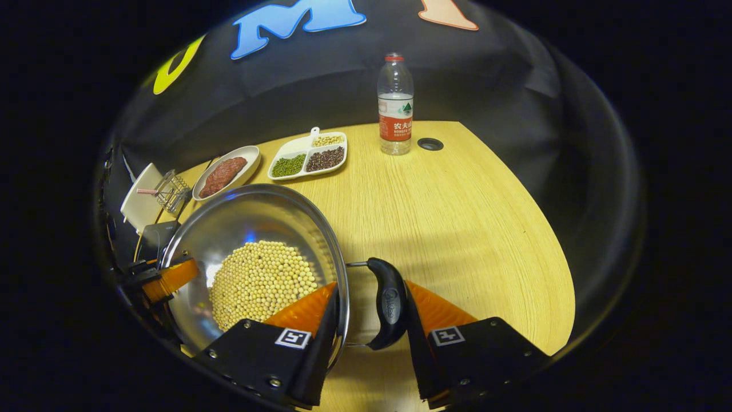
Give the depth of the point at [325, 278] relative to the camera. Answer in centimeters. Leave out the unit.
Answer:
16.2
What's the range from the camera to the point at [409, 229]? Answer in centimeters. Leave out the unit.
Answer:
22.4
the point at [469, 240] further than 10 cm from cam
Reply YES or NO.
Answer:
YES
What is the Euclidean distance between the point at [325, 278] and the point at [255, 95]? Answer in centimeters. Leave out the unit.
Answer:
50.7
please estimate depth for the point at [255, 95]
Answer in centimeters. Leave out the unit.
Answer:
32.0
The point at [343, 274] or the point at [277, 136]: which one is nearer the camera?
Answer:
point at [343, 274]
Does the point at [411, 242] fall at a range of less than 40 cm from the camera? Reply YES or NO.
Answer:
YES
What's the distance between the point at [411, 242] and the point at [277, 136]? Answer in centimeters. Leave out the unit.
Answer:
48.3
